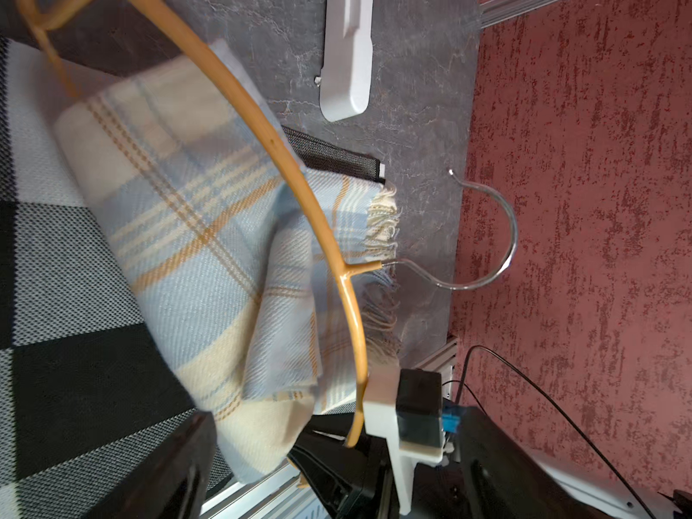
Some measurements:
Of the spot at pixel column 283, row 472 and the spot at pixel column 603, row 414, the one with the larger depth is the spot at pixel column 603, row 414.
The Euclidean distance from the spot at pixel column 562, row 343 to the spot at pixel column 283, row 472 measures 609 millimetres.
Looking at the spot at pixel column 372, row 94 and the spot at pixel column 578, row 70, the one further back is the spot at pixel column 578, row 70.
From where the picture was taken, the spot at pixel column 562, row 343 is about 633 millimetres away.
